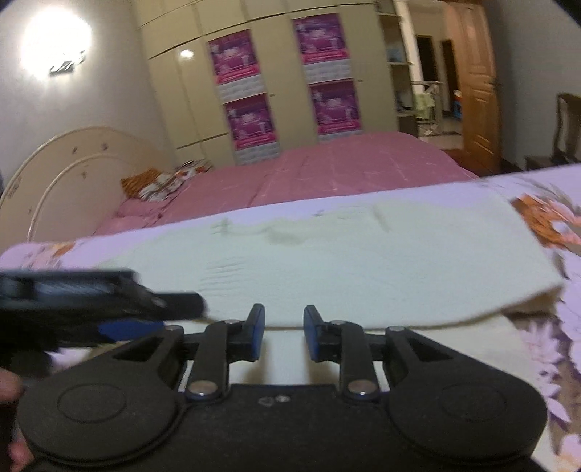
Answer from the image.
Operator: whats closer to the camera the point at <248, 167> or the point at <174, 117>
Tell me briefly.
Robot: The point at <248, 167> is nearer.
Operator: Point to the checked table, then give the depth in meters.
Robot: I don't see the checked table anywhere in the frame.
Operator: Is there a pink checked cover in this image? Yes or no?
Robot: yes
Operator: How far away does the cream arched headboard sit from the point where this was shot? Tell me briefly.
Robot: Close to 1.11 meters.
